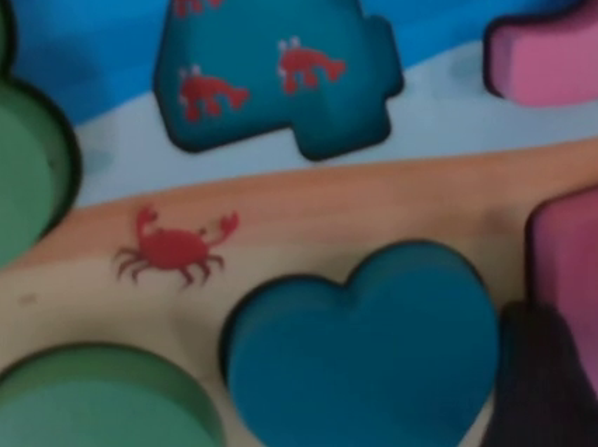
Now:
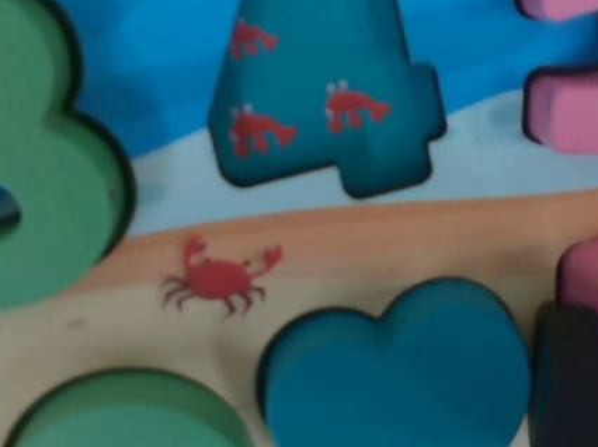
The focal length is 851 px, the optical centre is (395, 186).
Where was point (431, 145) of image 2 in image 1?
[389, 102]
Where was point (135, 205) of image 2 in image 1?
[81, 174]
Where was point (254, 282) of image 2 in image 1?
[212, 251]
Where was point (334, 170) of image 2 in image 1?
[289, 132]
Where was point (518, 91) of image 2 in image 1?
[478, 43]
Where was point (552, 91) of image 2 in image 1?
[512, 42]
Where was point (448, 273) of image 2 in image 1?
[413, 235]
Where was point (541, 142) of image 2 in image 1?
[502, 96]
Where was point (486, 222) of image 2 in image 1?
[450, 180]
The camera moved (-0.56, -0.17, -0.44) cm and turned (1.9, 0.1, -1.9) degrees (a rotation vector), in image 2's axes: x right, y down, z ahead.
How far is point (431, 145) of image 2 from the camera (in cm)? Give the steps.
In image 1: (389, 102)
Lens distortion: small
Without the rotation = (389, 102) rotated by (-1.9, -0.1, 1.9) degrees = (390, 130)
Shift in x = 390 - 431 = -41 px
Pixels from centre = 390 - 395 = -5 px
Depth = (focal length * move right - pixels from centre * move ahead) / shift = (851 * (-0.56) - (-5) * (-0.44)) / (-41) = (-476.56 - 2.2) / (-41) = -478.76 / (-41) = 11.7 cm
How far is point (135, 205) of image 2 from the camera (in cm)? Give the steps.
In image 1: (81, 174)
Lens distortion: small
Without the rotation = (81, 174) rotated by (-1.9, -0.1, 1.9) degrees = (79, 192)
Shift in x = 79 - 135 = -56 px
Pixels from centre = 79 - 395 = -316 px
Depth = (focal length * move right - pixels from centre * move ahead) / shift = (851 * (-0.56) - (-316) * (-0.44)) / (-56) = (-476.56 - 139.04) / (-56) = -615.6 / (-56) = 11.0 cm
